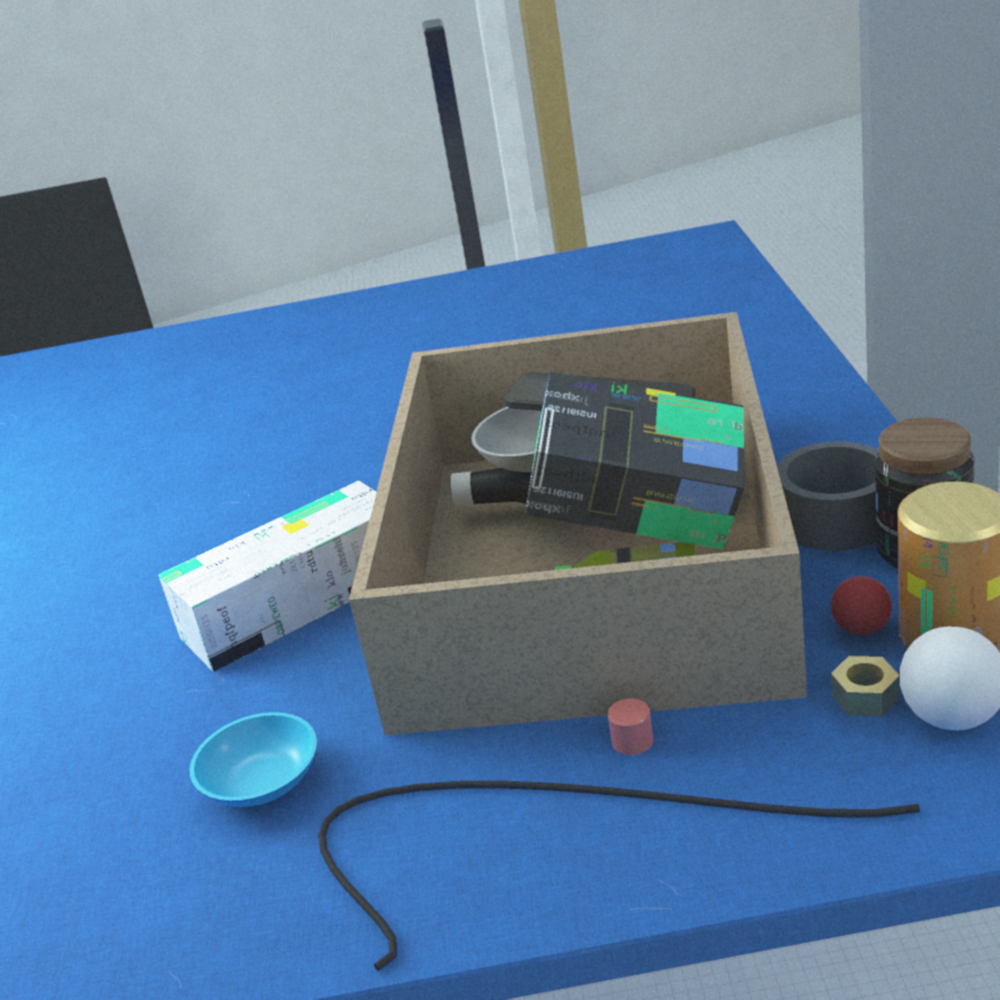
Can you tell if the box seen at x=638, y=461 is more than 20 in away from the camera?
yes

Any idea how far the box seen at x=638, y=461 is from the bowl seen at x=254, y=759? (Unit: inches)
about 13.8 in

The bowl seen at x=254, y=759: less than 20 in from camera?
no

What distance is the spot at x=319, y=588 from the camera at? (Unit: inches)
about 43.0 in

Does the camera see the spot at x=727, y=762 at a greater distance than the spot at x=326, y=216?
no

What distance is the spot at x=660, y=698 from the camera at? (Unit: inches)
about 36.6 in

What's the camera's distance to the spot at x=754, y=607? (Unit: inches)
about 34.9 in

Work out how far the spot at x=585, y=416 is from the camera's viewpoint. (Unit: inches)
about 39.8 in

